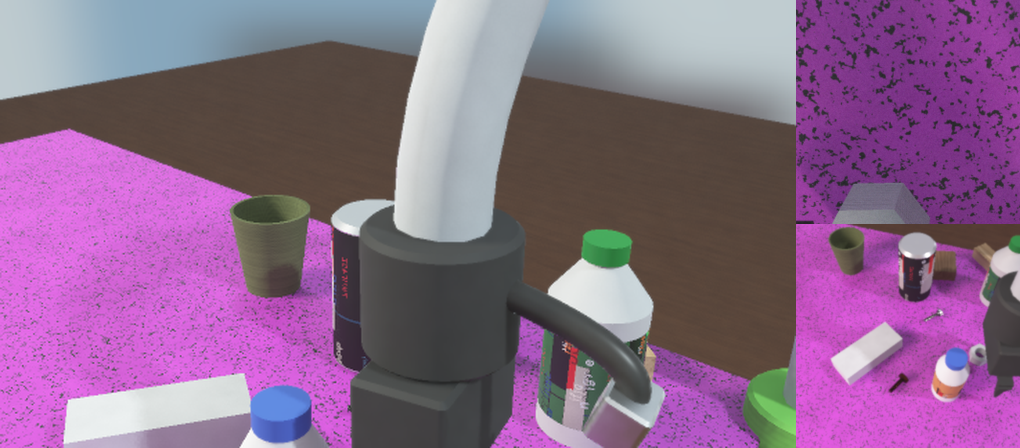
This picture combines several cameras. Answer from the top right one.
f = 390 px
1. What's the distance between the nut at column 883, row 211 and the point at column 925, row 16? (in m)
Approximately 0.067 metres.
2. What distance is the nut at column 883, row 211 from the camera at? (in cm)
Maybe 13.8 centimetres.
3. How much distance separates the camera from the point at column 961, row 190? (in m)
Around 0.150 metres.
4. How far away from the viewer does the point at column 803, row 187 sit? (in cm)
The point at column 803, row 187 sits about 16.0 centimetres away.
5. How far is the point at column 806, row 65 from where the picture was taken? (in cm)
It's 14.1 centimetres away.
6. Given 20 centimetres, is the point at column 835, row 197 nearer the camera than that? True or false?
true
